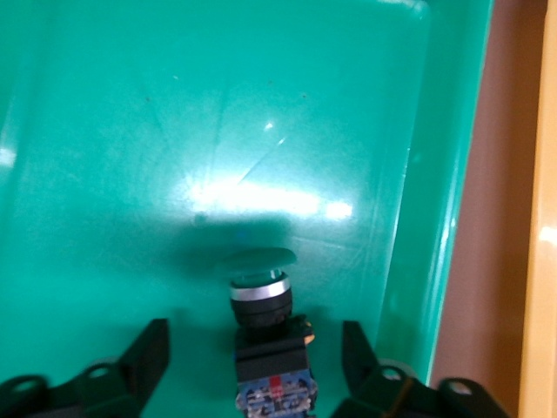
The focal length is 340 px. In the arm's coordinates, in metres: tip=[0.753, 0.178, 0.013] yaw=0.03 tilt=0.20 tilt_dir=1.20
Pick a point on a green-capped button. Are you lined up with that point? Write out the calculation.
Green-capped button: at (260, 300)
Spot straight below the gripper: (258, 333)
Error right in the picture ≈ 0.001 m
Error up in the picture ≈ 0.018 m
Picture right, in the arm's axes = (cos(yaw), sin(yaw)) = (cos(0.03), sin(0.03)) = (1.000, 0.030)
Picture up, in the arm's axes = (-sin(yaw), cos(yaw)) = (-0.030, 1.000)
Move = error right * picture right + error up * picture up = 0.001 * (1.000, 0.030) + 0.018 * (-0.030, 1.000) = (0.000, 0.018) m
Target = tip + move = (0.753, 0.178) + (0.000, 0.018) = (0.753, 0.196) m
Length of the move = sqrt(0.000^2 + 0.018^2) = 0.018 m
Lined up (within 0.02 m)? 0.018 < 0.02, so yes
